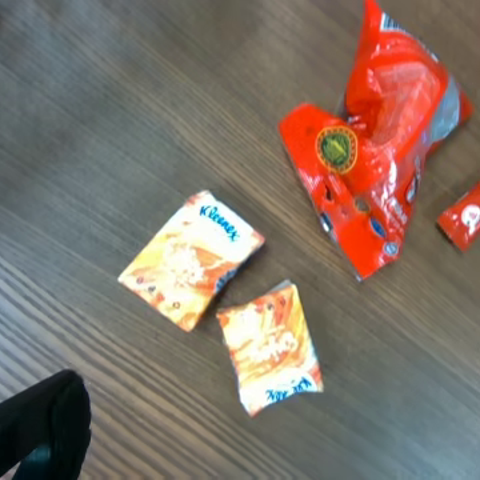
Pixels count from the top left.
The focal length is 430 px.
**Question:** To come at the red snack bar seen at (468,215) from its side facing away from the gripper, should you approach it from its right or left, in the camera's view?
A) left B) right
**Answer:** B

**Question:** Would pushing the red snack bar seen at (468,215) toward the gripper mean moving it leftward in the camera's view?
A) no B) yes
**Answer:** B

